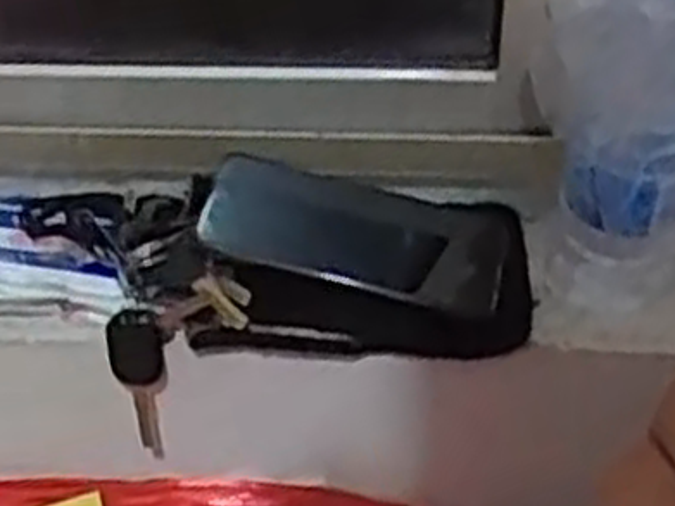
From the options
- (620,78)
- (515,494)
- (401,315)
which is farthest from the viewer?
(515,494)

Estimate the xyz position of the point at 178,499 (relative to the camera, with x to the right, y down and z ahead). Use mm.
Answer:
(-93, 144, 772)

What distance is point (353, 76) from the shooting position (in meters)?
0.731

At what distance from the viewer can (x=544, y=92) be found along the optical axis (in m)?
0.678

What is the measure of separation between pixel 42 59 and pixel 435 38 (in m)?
0.231

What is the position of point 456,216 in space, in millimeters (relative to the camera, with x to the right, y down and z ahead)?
(72, -22, 797)

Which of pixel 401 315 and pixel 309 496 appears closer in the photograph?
pixel 401 315

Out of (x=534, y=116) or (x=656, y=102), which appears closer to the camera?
(x=656, y=102)

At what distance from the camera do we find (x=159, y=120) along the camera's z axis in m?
0.753

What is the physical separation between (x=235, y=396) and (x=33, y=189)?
17.9cm

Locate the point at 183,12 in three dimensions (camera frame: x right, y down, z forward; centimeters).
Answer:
(-9.4, -14.6, 78.5)

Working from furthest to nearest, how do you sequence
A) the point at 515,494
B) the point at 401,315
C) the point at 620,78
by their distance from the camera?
the point at 515,494, the point at 401,315, the point at 620,78

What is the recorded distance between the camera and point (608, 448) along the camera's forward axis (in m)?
0.743

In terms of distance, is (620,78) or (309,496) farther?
(309,496)

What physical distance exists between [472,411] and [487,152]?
0.477 feet

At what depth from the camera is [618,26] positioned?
572mm

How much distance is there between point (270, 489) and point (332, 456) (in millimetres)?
46

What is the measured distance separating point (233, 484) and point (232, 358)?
0.343ft

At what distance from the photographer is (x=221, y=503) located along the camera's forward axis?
2.526 ft

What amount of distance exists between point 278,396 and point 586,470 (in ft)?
0.590

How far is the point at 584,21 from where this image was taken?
1.985ft

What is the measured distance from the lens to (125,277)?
0.714 metres

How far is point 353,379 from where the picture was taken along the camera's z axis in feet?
2.353
